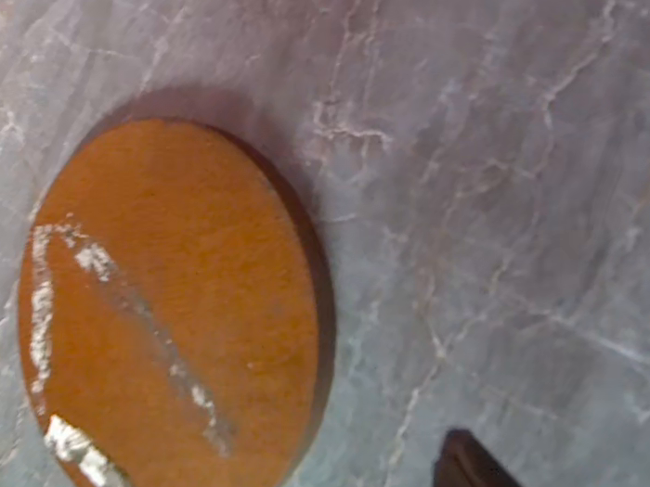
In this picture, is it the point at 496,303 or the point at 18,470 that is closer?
the point at 496,303

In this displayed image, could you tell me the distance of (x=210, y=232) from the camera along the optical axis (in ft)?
0.56

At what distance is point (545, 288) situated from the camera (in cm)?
15.2

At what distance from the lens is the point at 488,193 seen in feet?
0.51

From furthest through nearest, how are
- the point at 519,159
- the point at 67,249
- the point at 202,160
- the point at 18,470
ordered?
the point at 18,470
the point at 67,249
the point at 202,160
the point at 519,159

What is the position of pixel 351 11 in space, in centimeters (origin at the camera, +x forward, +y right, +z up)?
(16.6, 0.7, 5.8)

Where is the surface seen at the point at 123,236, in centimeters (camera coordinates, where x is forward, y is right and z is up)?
(18.5, -6.1, 0.2)

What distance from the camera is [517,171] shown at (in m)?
0.15

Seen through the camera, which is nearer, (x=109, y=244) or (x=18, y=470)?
(x=109, y=244)

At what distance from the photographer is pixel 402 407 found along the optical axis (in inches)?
6.51

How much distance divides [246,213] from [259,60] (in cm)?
4.3

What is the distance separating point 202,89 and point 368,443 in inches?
3.96

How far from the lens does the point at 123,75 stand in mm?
198

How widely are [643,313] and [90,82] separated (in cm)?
16.7

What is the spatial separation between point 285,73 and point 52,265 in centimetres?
9.6

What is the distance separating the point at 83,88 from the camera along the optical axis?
0.674 ft

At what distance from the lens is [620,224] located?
0.15m

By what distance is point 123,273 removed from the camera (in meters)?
0.18

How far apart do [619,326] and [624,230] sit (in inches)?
0.72

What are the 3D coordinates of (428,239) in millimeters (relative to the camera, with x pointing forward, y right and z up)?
(161, 23, 2)

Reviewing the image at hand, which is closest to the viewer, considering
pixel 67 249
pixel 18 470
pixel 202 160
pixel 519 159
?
pixel 519 159

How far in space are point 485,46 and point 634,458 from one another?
0.09 m

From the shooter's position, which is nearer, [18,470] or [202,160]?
[202,160]
